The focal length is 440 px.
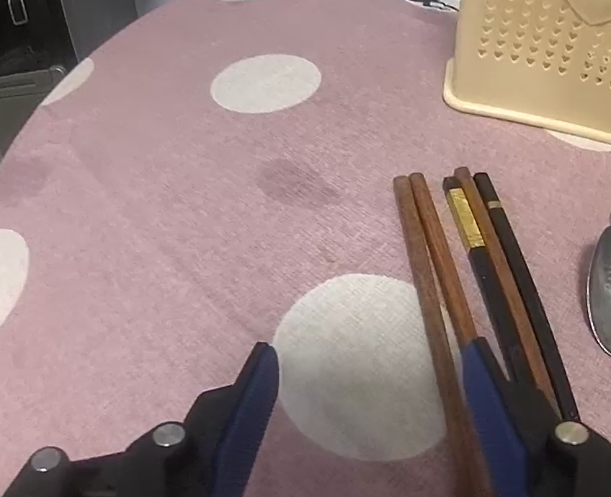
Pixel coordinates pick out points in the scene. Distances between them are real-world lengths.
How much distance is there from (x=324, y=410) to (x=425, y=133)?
151 mm

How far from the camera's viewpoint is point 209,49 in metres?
0.301

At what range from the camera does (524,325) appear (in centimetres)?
14.3

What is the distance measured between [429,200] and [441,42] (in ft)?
0.563

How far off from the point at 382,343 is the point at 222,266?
7.1 centimetres

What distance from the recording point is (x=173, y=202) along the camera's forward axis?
20.3 cm

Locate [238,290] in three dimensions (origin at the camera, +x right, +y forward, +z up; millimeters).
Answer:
(-26, 170, -16)

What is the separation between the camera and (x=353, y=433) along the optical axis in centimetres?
13.3

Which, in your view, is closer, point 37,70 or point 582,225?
point 582,225

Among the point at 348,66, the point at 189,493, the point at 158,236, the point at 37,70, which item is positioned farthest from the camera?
the point at 37,70

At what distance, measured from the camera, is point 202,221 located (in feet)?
0.637

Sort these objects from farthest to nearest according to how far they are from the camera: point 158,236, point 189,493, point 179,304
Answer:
point 158,236
point 179,304
point 189,493

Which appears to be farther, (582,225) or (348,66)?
(348,66)

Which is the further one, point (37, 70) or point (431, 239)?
point (37, 70)

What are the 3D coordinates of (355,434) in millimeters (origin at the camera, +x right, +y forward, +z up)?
(15, 132, -60)

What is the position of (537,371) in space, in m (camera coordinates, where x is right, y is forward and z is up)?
(0.078, 0.132, -0.043)

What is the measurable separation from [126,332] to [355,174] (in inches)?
4.85

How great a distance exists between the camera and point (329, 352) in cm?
15.1

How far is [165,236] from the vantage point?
0.624 feet

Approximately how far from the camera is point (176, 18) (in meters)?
0.350

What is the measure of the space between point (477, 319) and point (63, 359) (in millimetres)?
163

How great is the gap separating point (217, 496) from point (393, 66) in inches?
10.45

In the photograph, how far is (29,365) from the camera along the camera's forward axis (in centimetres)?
15.5
